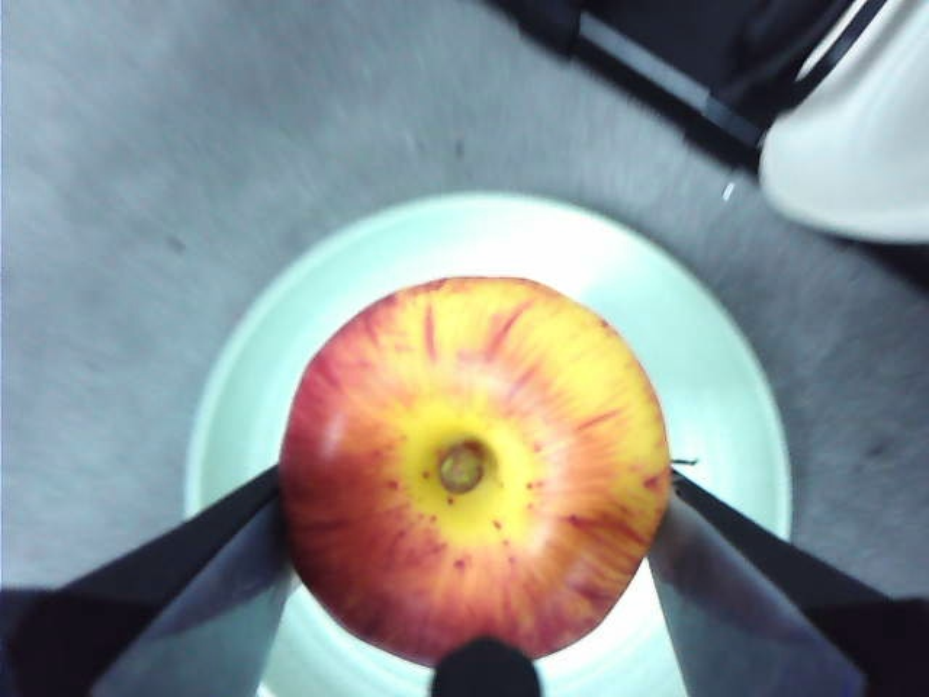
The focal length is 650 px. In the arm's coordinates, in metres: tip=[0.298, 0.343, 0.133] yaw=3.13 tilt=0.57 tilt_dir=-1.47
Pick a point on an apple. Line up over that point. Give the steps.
Apple: at (475, 461)
Spot straight below the gripper: (475, 472)
Gap right in the picture ≈ 0.002 m
Gap up in the picture ≈ 0.002 m
Picture right, in the arm's axes = (cos(yaw), sin(yaw)) = (cos(3.13), sin(3.13)) = (-1.000, 0.012)
Picture up, in the arm's axes = (-sin(yaw), cos(yaw)) = (-0.012, -1.000)
Move = gap right × picture right + gap up × picture up = 0.002 × (-1.000, 0.012) + 0.002 × (-0.012, -1.000) = (-0.002, -0.002) m
New position = tip + move = (0.298, 0.343) + (-0.002, -0.002) = (0.296, 0.341) m
Distance to move = √((-0.002)² + (-0.002)²) = 0.003 m
Lined up to begin with (within 0.02 m)? 0.003 < 0.02, so yes
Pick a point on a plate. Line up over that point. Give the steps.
Plate: at (698, 359)
Spot straight below the gripper: (475, 472)
Gap right in the picture ≈ 0.072 m
Gap up in the picture ≈ 0.040 m
Picture right, in the arm's axes = (cos(yaw), sin(yaw)) = (cos(3.13), sin(3.13)) = (-1.000, 0.012)
Picture up, in the arm's axes = (-sin(yaw), cos(yaw)) = (-0.012, -1.000)
Move = gap right × picture right + gap up × picture up = 0.072 × (-1.000, 0.012) + 0.040 × (-0.012, -1.000) = (-0.072, -0.039) m
New position = tip + move = (0.298, 0.343) + (-0.072, -0.039) = (0.226, 0.304) m
Distance to move = √((-0.072)² + (-0.039)²) = 0.082 m
Lined up to begin with (within 0.02 m)? 0.082 ≥ 0.02, so no
